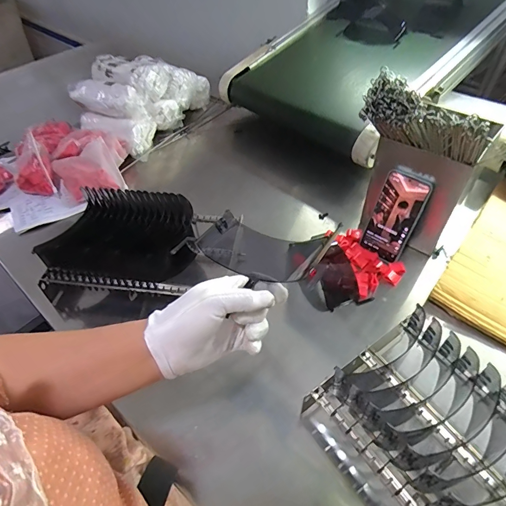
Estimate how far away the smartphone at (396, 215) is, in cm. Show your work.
Edge pixels: (419, 175), (380, 259)
Physical size across the line of sight: about 16.4 cm
Apparent size = sqrt((419 - 380)^2 + (259 - 175)^2) = 93 px
Focal length: about 360 px
Distance = focal length * physical size / apparent size = 360 * 16.4 / 93 = 63.5 cm
